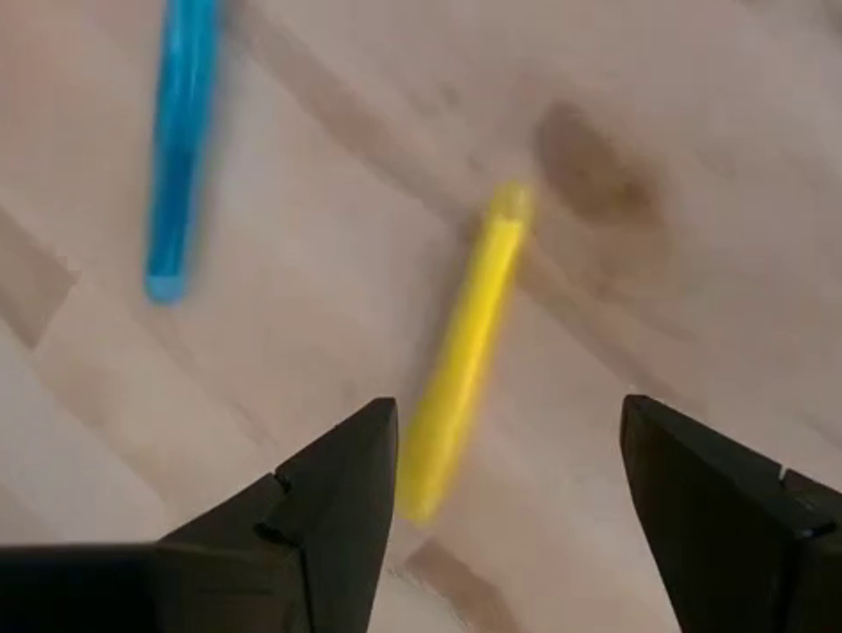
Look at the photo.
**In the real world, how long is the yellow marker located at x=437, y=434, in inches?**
3.7 in

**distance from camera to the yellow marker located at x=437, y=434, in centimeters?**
14.5 cm

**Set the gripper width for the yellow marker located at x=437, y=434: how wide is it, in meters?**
0.012 m

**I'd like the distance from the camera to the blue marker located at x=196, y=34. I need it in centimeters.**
13.8 cm

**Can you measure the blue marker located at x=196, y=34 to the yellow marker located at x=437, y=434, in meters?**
0.114 m

